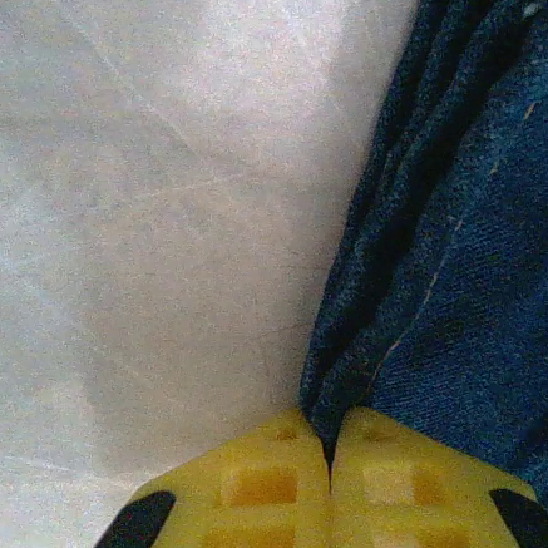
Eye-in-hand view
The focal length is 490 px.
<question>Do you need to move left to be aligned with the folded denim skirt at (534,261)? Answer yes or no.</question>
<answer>no</answer>
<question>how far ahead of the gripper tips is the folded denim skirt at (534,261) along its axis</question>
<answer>Looking down the gripper's axis, the fingertips are behind the folded denim skirt at (534,261) by 0.3 in.</answer>
